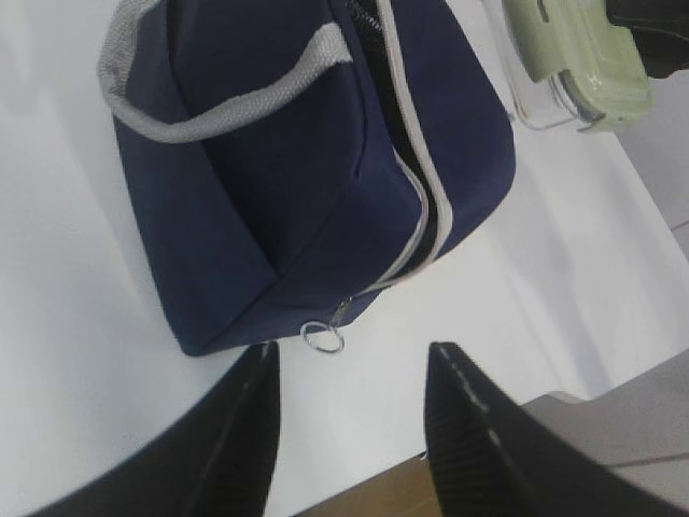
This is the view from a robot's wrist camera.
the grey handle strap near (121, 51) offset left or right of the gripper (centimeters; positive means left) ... 14.6
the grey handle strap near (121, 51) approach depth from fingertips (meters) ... 0.258
